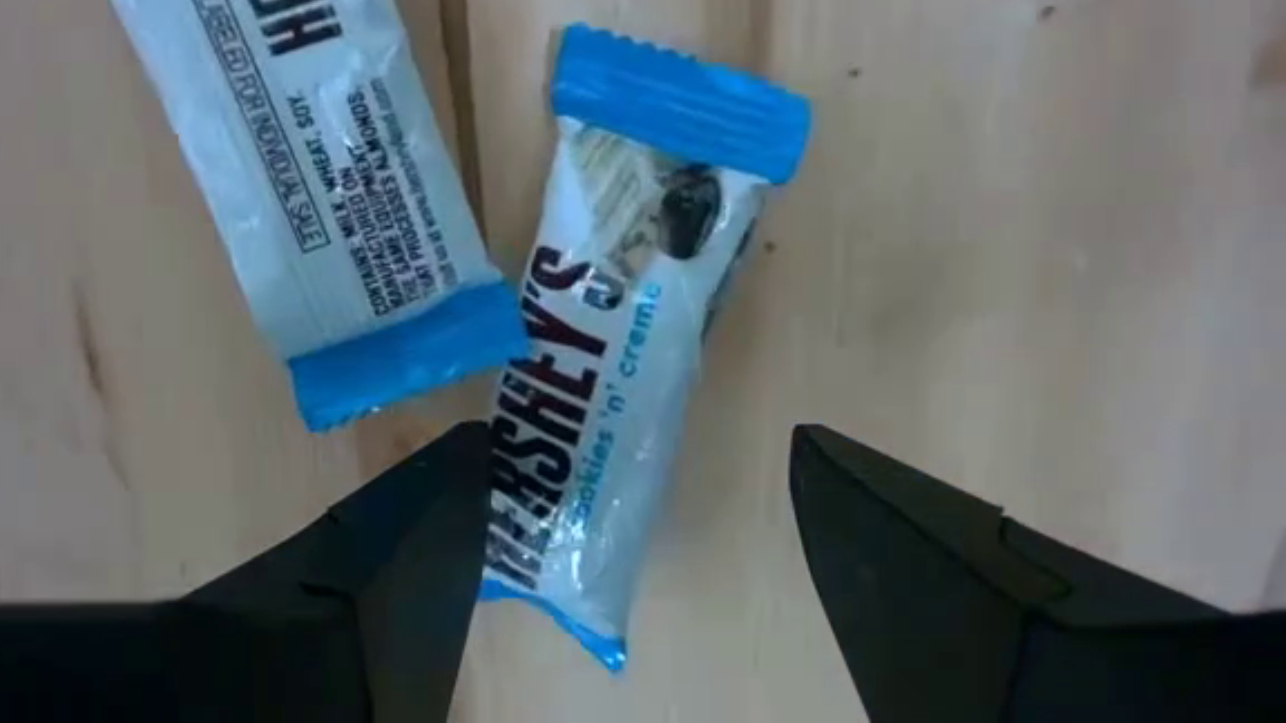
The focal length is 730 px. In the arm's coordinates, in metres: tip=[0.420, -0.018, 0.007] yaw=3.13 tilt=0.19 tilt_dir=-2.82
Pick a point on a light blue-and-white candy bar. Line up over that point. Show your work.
Light blue-and-white candy bar: at (617, 369)
Going straight down, the gripper lands at: (645, 454)
Error right in the picture ≈ -0.005 m
Error up in the picture ≈ 0.015 m
Picture right, in the arm's axes = (cos(yaw), sin(yaw)) = (cos(3.13), sin(3.13)) = (-1.000, 0.012)
Picture up, in the arm's axes = (-sin(yaw), cos(yaw)) = (-0.012, -1.000)
Move = error right · picture right + error up · picture up = -0.005 · (-1.000, 0.012) + 0.015 · (-0.012, -1.000) = (0.005, -0.015) m
Target = tip + move = (0.420, -0.018) + (0.005, -0.015) = (0.425, -0.033) m
Distance to move = √(0.005² + (-0.015)²) = 0.016 m
Lined up already (within 0.02 m)? 0.016 < 0.02, so yes
